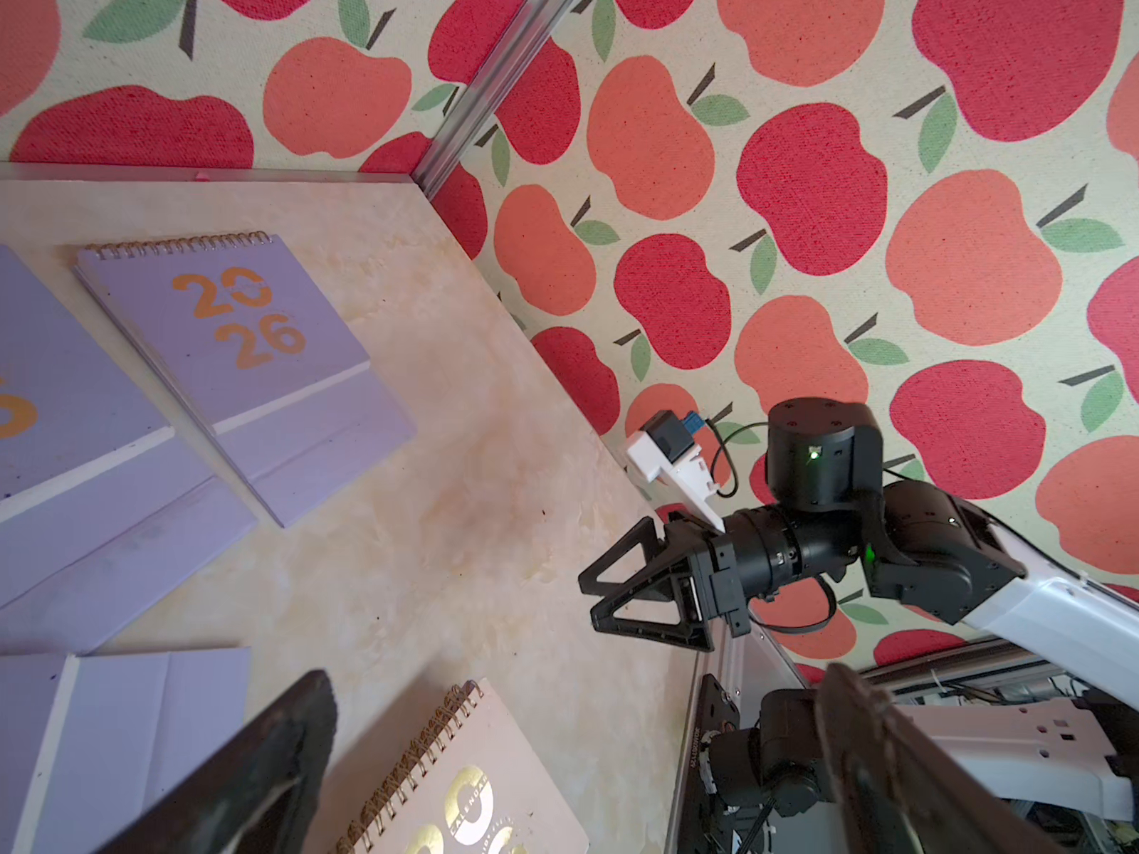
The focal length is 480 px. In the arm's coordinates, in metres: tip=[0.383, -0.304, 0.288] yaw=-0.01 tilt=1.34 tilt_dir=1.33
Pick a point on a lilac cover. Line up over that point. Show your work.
Lilac cover: at (152, 309)
Spot straight below the gripper: (190, 827)
Gap right in the image: about -0.151 m
Gap up in the image: about 0.247 m
Image right, in the arm's axes = (cos(yaw), sin(yaw)) = (cos(-0.01), sin(-0.01)) = (1.000, -0.010)
Image up, in the arm's axes = (-sin(yaw), cos(yaw)) = (0.010, 1.000)
Move = gap right * image right + gap up * image up = -0.151 * (1.000, -0.010) + 0.247 * (0.010, 1.000) = (-0.149, 0.249) m
Goal = tip + move = (0.383, -0.304) + (-0.149, 0.249) = (0.234, -0.055) m
Length of the move = sqrt((-0.149)^2 + 0.249^2) = 0.290 m
Lined up to begin with (within 0.02 m)? 0.290 >= 0.02, so no
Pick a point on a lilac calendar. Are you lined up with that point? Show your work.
Lilac calendar: at (218, 307)
Spot straight below the gripper: (190, 827)
Gap right in the image: about -0.125 m (as if seen from straight overhead; perspective puts the point's pixel right of the landing spot)
Gap up in the image: about 0.281 m
Image right, in the arm's axes = (cos(yaw), sin(yaw)) = (cos(-0.01), sin(-0.01)) = (1.000, -0.010)
Image up, in the arm's axes = (-sin(yaw), cos(yaw)) = (0.010, 1.000)
Move = gap right * image right + gap up * image up = -0.125 * (1.000, -0.010) + 0.281 * (0.010, 1.000) = (-0.122, 0.282) m
Goal = tip + move = (0.383, -0.304) + (-0.122, 0.282) = (0.261, -0.022) m
Length of the move = sqrt((-0.122)^2 + 0.282^2) = 0.307 m
Lined up (within 0.02 m)? 0.307 >= 0.02, so no
